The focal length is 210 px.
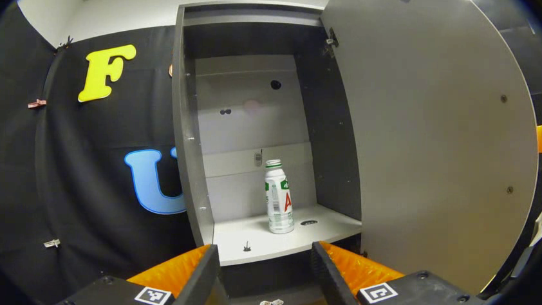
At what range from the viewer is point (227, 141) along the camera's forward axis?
694 millimetres

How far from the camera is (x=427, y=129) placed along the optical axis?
9.96 inches

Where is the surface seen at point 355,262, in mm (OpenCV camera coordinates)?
(56, 81, 109)

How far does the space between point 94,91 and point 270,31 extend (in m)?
0.829

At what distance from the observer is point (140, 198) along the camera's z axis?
740 mm

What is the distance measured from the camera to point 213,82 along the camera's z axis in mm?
679

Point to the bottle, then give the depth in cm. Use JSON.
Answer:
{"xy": [278, 197], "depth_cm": 50.8}

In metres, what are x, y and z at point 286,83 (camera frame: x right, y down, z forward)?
(0.062, -0.294, 0.740)

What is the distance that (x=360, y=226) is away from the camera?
1.557 feet

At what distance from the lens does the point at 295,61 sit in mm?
720

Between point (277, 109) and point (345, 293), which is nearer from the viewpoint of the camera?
point (345, 293)

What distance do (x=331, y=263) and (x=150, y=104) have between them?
3.068 ft

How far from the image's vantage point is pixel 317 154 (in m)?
0.706

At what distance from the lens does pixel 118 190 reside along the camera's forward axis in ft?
2.296

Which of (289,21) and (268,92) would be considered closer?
(289,21)

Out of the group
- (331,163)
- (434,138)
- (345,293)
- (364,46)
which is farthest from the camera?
(331,163)

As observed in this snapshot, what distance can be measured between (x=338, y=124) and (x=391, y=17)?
13.84 inches

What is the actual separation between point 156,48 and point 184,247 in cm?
110.4
